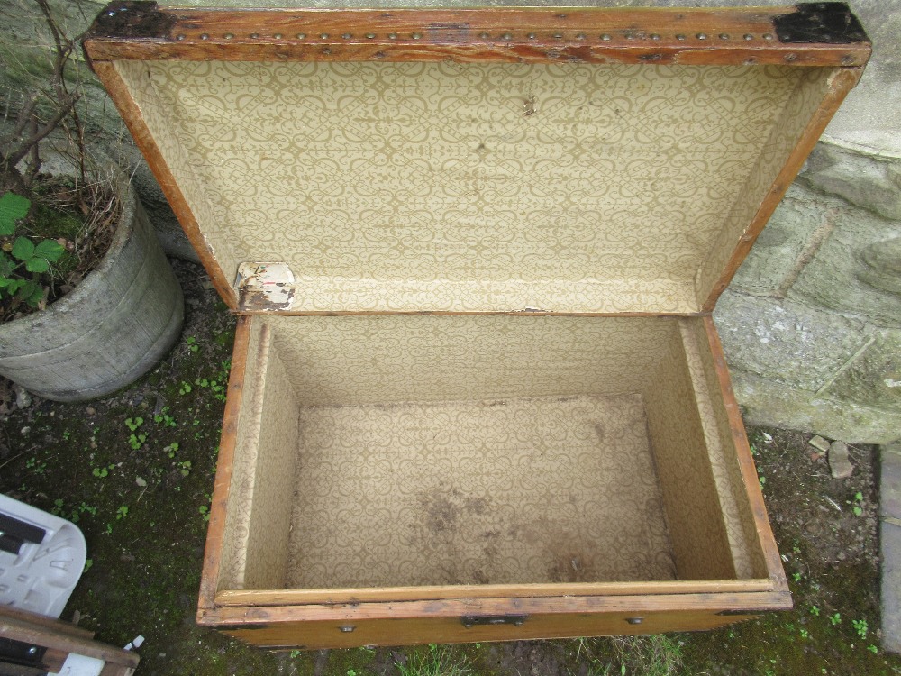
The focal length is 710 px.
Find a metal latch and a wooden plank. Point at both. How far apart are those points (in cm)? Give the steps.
Metal latch: pixel (492, 620), depth ≈ 92.1 cm
Wooden plank: pixel (495, 605), depth ≈ 90.9 cm
Offset in the image plane ≈ 2.5 cm
Depth offset = 92.1 - 90.9 = 1.2 cm
Straight-line distance = √(offset in the image plane² + depth offset²) = √(2.5² + 1.2²) = 2.8 cm
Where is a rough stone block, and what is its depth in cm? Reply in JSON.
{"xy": [786, 340], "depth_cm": 127.5}
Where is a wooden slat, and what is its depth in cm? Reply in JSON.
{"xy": [490, 593], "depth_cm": 91.6}
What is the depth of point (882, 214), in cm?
102.0
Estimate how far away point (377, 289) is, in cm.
117.1
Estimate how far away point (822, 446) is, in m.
1.444
